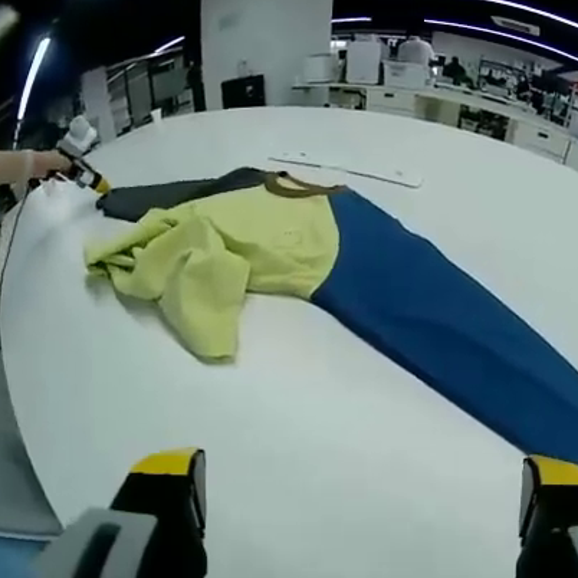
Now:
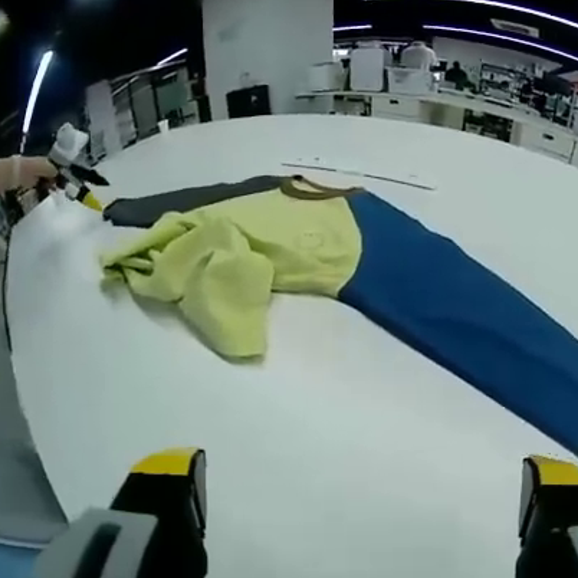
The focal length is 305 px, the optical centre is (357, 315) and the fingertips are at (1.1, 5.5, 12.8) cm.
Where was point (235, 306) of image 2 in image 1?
[209, 306]
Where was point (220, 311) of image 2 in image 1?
[195, 311]
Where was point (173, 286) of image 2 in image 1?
[152, 285]
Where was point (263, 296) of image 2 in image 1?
[237, 297]
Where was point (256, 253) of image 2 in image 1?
[231, 253]
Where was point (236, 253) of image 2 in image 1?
[211, 253]
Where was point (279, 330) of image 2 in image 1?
[251, 331]
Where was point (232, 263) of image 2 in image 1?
[208, 263]
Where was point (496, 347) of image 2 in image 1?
[467, 353]
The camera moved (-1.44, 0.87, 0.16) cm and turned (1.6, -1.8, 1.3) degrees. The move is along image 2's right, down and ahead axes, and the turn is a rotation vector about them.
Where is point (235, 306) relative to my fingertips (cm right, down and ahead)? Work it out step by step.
Match in image 1: (209, 306)
Lens distortion: too large to triangulate
Depth ≈ 21.5 cm
Right of the camera ≈ -9.2 cm
Down from the camera ≈ -0.7 cm
From the fingertips = (right, down, depth) - fingertips = (-9.2, -0.7, 21.5) - (1.1, 5.5, 12.8) = (-10.3, -6.2, 8.7) cm
Is that point where the fingertips would close? no
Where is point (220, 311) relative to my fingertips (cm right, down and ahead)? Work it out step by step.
Match in image 1: (195, 311)
Lens distortion: too large to triangulate
Depth ≈ 20.8 cm
Right of the camera ≈ -10.1 cm
Down from the camera ≈ -0.3 cm
From the fingertips = (right, down, depth) - fingertips = (-10.1, -0.3, 20.8) - (1.1, 5.5, 12.8) = (-11.2, -5.8, 8.0) cm
Is that point where the fingertips would close? no
